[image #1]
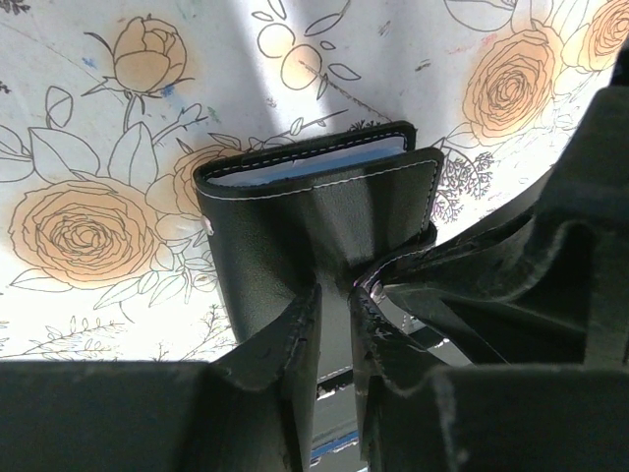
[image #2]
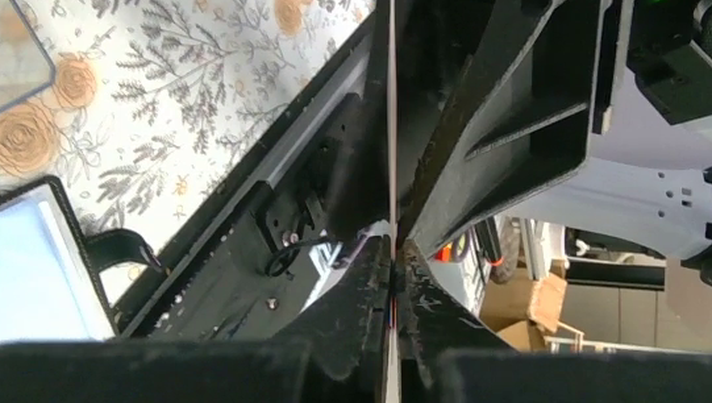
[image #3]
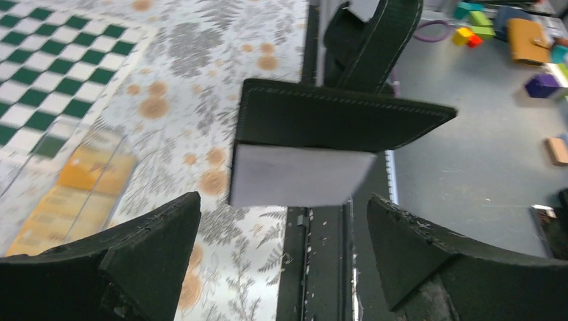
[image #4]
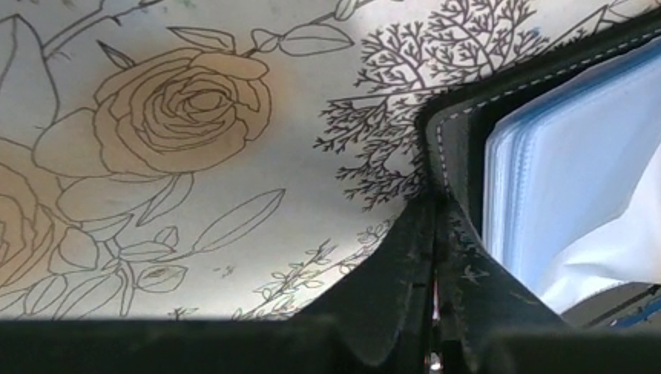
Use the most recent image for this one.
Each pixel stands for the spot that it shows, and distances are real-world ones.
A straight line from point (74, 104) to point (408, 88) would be 5 cm long.
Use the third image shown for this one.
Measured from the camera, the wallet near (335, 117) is 14 cm away.
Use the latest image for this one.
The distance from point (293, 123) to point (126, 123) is 3 cm.
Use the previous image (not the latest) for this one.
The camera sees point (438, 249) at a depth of 8 cm.
